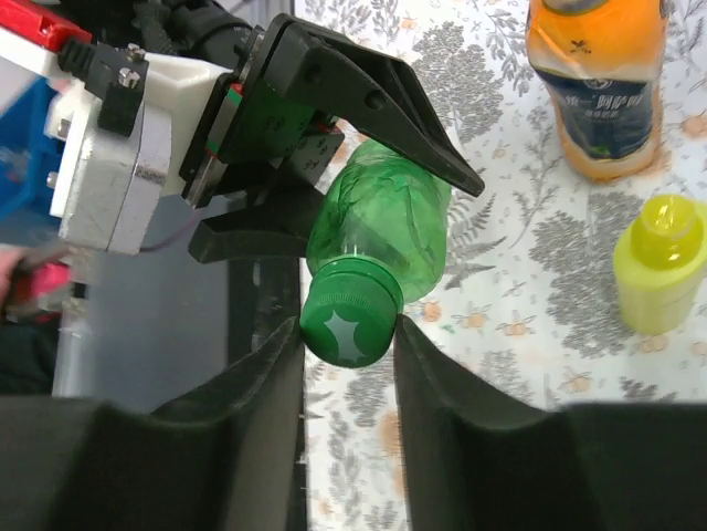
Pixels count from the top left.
Tool tip moves 4 cm along its heading. Still short of the green bottle at pixel (x=377, y=251) afterwards?
Options: No | Yes
No
Is the orange bottle at pixel (x=594, y=50) on the gripper's right or left side?
Options: right | left
right
Figure out the distance from the fingertips to the green cap at pixel (x=355, y=301).
Options: 4.4 cm | 2.0 cm
2.0 cm
